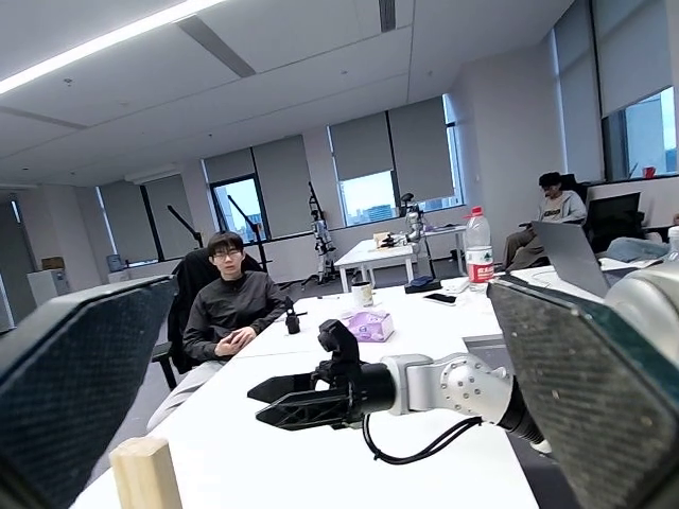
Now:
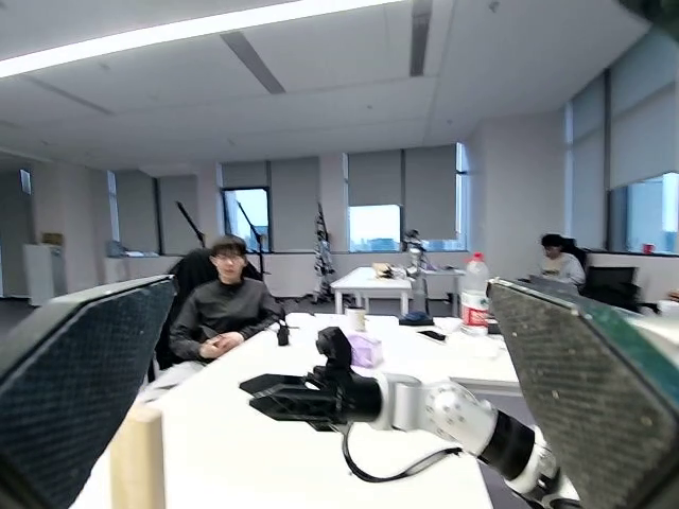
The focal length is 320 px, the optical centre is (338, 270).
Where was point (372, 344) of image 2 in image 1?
[381, 317]
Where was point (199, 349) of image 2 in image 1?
[214, 348]
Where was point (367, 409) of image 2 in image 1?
[381, 398]
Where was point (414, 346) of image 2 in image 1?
[424, 312]
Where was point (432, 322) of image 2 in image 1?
[439, 285]
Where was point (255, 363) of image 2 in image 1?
[269, 355]
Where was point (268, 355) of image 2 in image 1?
[282, 345]
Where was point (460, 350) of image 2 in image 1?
[471, 309]
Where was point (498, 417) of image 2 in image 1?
[513, 382]
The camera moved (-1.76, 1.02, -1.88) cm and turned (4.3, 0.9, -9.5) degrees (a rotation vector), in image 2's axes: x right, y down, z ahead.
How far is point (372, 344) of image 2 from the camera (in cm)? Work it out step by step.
Same point in image 1: (381, 317)
Lens distortion: small
Corrected for the turn = (381, 317) rotated by (-4.3, -0.9, 9.5) degrees = (366, 348)
Shift in x = 366 - 372 = -6 px, too small to triangulate
Depth ≈ 92.6 cm
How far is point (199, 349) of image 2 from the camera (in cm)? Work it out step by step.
Same point in image 1: (214, 348)
Lens distortion: small
Corrected for the turn = (214, 348) rotated by (-4.3, -0.9, 9.5) degrees = (192, 352)
Shift in x = 192 - 199 = -7 px, too small to triangulate
Depth ≈ 137.7 cm
